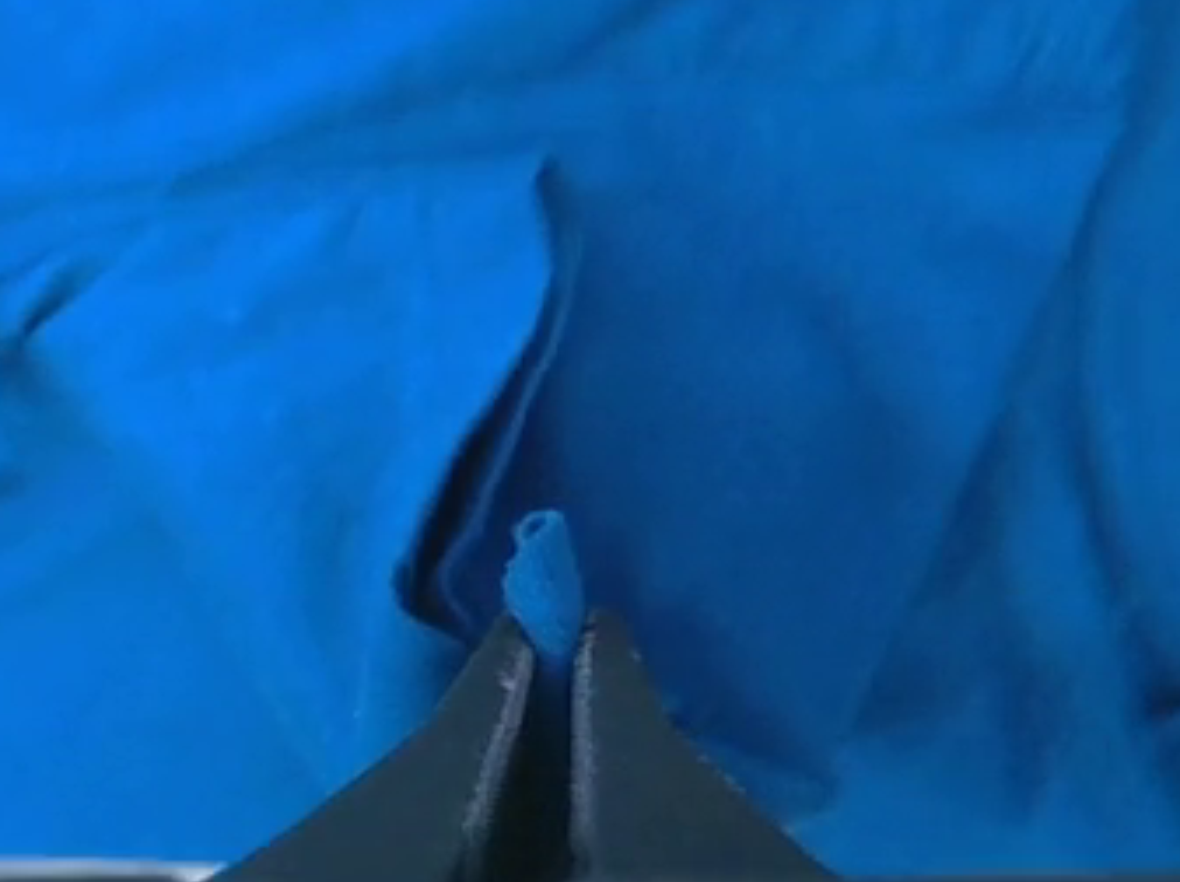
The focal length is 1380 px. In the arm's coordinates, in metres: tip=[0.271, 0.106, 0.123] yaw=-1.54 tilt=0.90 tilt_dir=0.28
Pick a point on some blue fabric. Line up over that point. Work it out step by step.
Blue fabric: pixel (695, 148)
Spot straight below the gripper: (748, 567)
Error right in the image ≈ -0.010 m
Error up in the image ≈ 0.075 m
Image right, in the arm's axes = (cos(yaw), sin(yaw)) = (cos(-1.54), sin(-1.54)) = (0.031, -1.000)
Image up, in the arm's axes = (-sin(yaw), cos(yaw)) = (1.000, 0.031)
Move = error right × image right + error up × image up = -0.010 × (0.031, -1.000) + 0.075 × (1.000, 0.031) = (0.075, 0.012) m
Target = tip + move = (0.271, 0.106) + (0.075, 0.012) = (0.346, 0.118) m
Distance to move = √(0.075² + 0.012²) = 0.076 m
Lined up before moving (within 0.02 m)? 0.076 ≥ 0.02, so no
